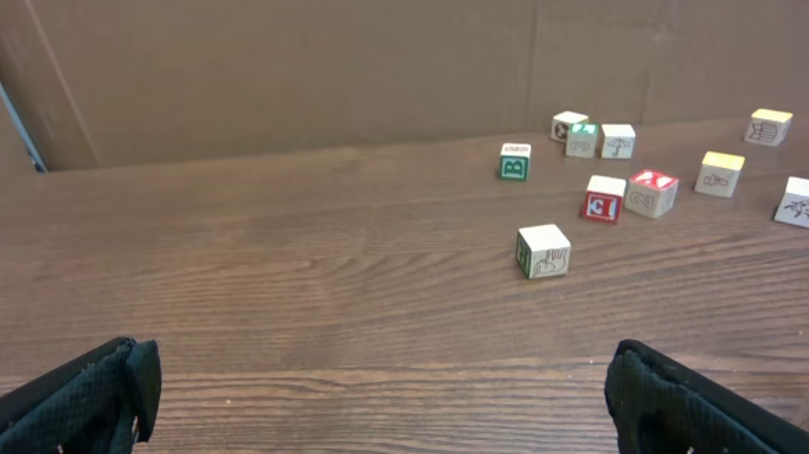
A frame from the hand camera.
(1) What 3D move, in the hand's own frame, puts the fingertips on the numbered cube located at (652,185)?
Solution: 25.2 cm to the right, 8.6 cm down and 29.3 cm forward
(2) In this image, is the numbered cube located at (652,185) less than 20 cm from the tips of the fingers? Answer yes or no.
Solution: No
